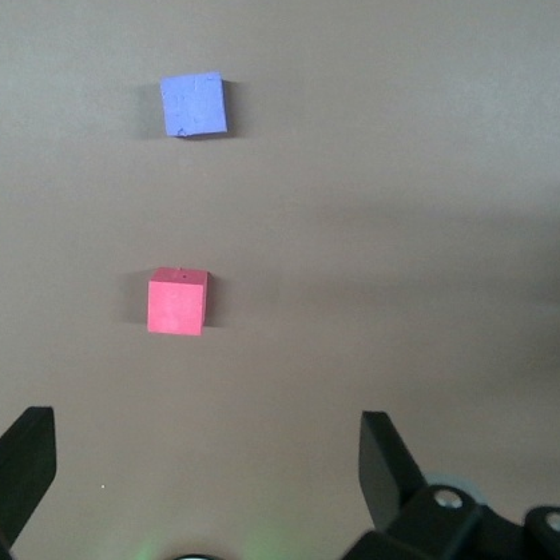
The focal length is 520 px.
Prompt: To get the purple-blue cube @ (x=193, y=98) out of the picture by the shortest sideways route, do I slide it left or right?
A: left
B: right
Response: A: left

Prompt: When a scanner sweeps this picture from top to bottom, does it reach the purple-blue cube @ (x=193, y=98) earlier than the pinkish-red cube @ (x=175, y=289)?
A: yes
B: no
Response: A: yes

